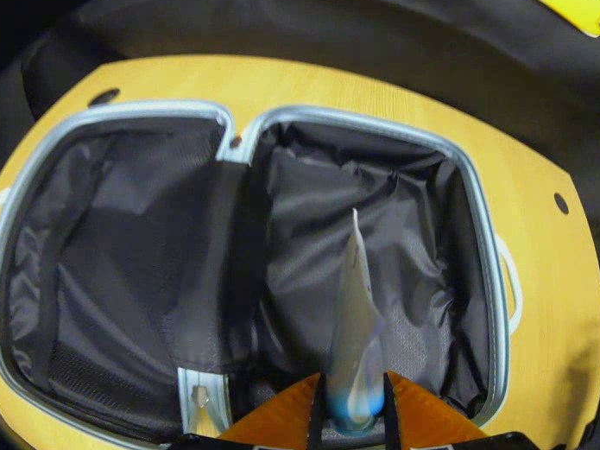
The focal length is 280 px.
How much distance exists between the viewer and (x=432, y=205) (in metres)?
0.266

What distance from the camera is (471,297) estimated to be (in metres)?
0.196

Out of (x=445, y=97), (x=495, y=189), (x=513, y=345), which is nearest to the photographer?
(x=513, y=345)

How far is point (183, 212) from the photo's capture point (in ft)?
0.672

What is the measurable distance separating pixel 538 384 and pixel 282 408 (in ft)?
1.200

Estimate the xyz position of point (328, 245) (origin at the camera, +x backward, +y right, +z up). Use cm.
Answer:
(-23.7, 2.5, -2.0)

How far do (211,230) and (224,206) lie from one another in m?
0.020

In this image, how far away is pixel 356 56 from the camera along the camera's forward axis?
0.339 meters

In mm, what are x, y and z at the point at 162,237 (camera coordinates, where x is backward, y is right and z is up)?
(-194, -107, -7)

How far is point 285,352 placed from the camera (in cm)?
18.7

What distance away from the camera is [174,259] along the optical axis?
187 millimetres

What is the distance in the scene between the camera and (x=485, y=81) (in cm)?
30.8

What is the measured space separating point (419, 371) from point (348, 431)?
0.124 meters

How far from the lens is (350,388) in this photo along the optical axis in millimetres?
95

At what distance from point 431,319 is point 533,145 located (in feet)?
1.634

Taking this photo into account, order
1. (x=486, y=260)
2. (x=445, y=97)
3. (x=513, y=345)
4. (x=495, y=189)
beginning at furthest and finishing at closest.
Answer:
(x=445, y=97), (x=495, y=189), (x=513, y=345), (x=486, y=260)

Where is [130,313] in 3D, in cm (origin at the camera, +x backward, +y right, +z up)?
(-16.1, -12.6, -6.4)

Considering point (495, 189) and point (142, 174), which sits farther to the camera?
point (495, 189)

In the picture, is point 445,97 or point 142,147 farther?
point 445,97

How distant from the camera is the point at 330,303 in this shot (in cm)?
21.2

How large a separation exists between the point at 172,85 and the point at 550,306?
67.2 centimetres

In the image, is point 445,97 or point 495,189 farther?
point 445,97

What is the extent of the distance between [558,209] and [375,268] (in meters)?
0.437
